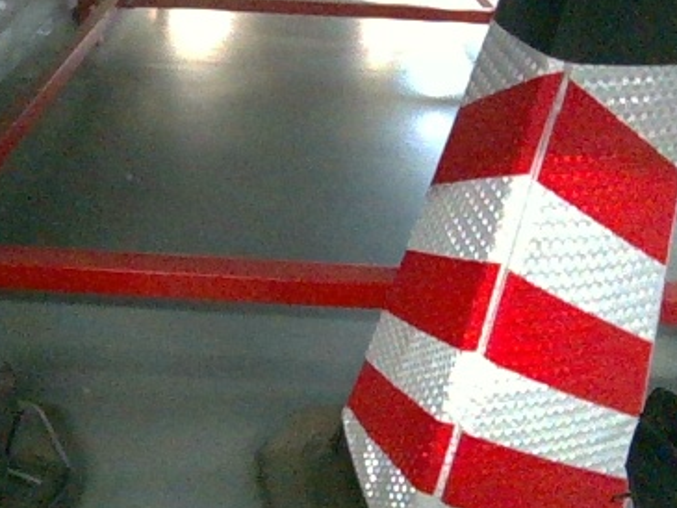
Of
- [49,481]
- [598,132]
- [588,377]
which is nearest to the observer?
[598,132]

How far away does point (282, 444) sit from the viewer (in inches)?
31.82

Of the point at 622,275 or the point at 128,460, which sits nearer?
the point at 622,275

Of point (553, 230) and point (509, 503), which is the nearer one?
point (553, 230)

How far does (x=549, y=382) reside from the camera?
557mm

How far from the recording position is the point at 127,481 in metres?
0.767

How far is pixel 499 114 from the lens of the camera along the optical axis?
19.96 inches

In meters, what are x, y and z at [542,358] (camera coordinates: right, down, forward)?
(0.142, 0.074, 0.545)

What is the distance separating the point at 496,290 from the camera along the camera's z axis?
0.512 meters

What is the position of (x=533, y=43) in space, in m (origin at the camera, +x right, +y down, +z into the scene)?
(0.119, -0.131, 0.477)

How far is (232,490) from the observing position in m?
0.773

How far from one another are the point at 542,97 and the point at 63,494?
557mm

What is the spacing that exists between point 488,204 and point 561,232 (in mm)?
49

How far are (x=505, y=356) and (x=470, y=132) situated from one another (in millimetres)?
160

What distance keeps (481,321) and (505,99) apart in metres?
0.150

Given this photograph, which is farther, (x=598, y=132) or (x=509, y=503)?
(x=509, y=503)

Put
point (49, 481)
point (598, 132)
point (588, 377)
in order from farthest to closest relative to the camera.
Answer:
1. point (49, 481)
2. point (588, 377)
3. point (598, 132)

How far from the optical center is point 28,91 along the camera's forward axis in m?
1.339

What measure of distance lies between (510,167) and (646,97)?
0.089m

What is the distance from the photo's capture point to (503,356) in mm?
536

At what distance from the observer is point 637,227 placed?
51.5cm

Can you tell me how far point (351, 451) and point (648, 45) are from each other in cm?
43.6

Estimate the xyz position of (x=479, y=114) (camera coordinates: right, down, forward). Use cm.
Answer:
(9.7, -9.8, 53.2)
